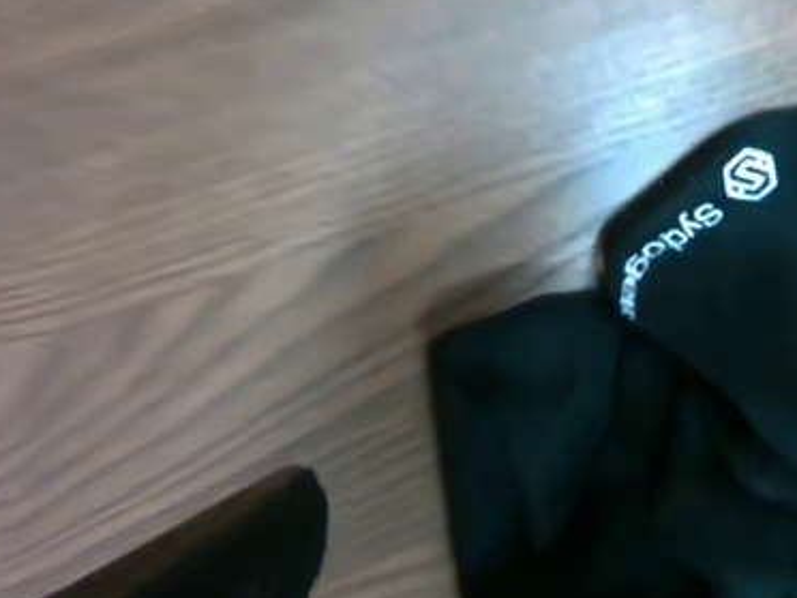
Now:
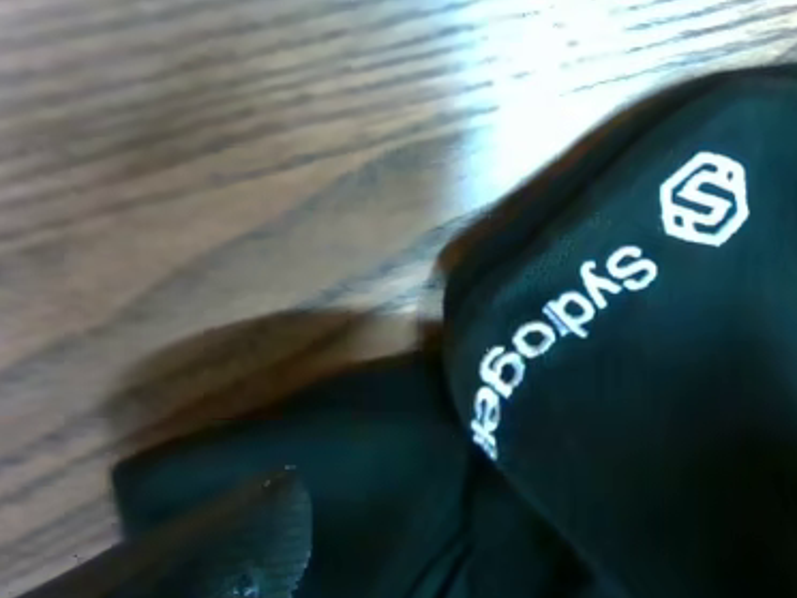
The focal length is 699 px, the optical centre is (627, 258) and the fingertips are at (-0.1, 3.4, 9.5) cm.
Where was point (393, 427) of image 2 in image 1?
[575, 321]
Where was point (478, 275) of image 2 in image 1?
[622, 233]
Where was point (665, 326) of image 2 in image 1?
[729, 246]
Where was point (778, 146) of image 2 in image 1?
[793, 146]
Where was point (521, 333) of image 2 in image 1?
[646, 247]
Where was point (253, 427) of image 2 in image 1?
[500, 327]
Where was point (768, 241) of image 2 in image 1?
[788, 200]
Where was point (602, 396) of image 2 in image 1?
[695, 282]
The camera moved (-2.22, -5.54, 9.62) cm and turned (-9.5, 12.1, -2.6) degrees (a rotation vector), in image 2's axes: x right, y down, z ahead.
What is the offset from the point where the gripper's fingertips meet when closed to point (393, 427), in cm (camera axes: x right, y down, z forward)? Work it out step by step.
Same point in image 1: (575, 321)
Lens distortion: small
Without the rotation = (575, 321) rotated by (9.5, -12.1, 2.6) degrees = (421, 199)
Shift in y = 199 − 427 = -228 px
Pixels from centre = 199 − 258 = -59 px
Depth = (focal length × move down − pixels from centre × move ahead) ÷ shift = (699 × (-5.54) − (-59) × 9.62) ÷ (-228) = (-3872.46 − (-567.58)) ÷ (-228) = -3304.88 ÷ (-228) = 14.5 cm
Right of the camera = (x − centre x) × depth ÷ focal length = (393 − 627) × 14.5 ÷ 699 = -4.9 cm
Down from the camera = (y − centre y) × depth ÷ focal length = (427 − 258) × 14.5 ÷ 699 = 3.5 cm
Offset = (right, down, depth) − fingertips = (-4.9, 3.5, 14.5) − (-0.1, 3.4, 9.5) = (-4.8, 0.1, 5.0) cm
Between the fingers? no
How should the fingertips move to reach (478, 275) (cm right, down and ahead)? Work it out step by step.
Same point in image 1: (622, 233)
Lens distortion: small
Without the rotation = (622, 233) rotated by (9.5, -12.1, 2.6) degrees = (474, 109)
Shift in y = 109 − 275 = -166 px
Pixels from centre = 109 − 258 = -149 px
Depth = (focal length × move down − pixels from centre × move ahead) ÷ shift = (699 × (-5.54) − (-149) × 9.62) ÷ (-166) = (-3872.46 − (-1433.38)) ÷ (-166) = -2439.08 ÷ (-166) = 14.7 cm
Right of the camera = (x − centre x) × depth ÷ focal length = (478 − 627) × 14.7 ÷ 699 = -3.1 cm
Down from the camera = (y − centre y) × depth ÷ focal length = (275 − 258) × 14.7 ÷ 699 = 0.4 cm
Offset = (right, down, depth) − fingertips = (-3.1, 0.4, 14.7) − (-0.1, 3.4, 9.5) = (-3.0, -3.0, 5.2) cm
Between the fingers? no
